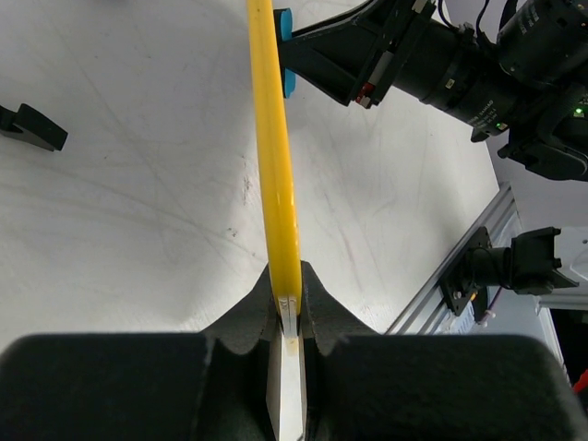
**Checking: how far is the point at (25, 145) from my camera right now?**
I'd estimate 22.6 cm.

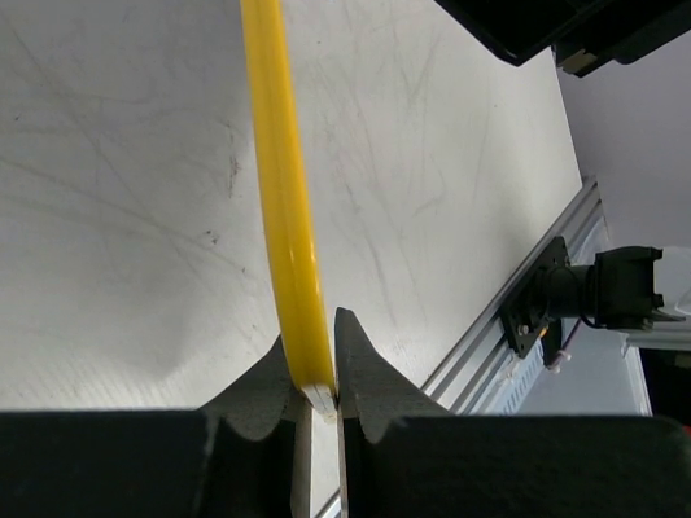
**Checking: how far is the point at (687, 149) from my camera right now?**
I'd estimate 74.2 cm.

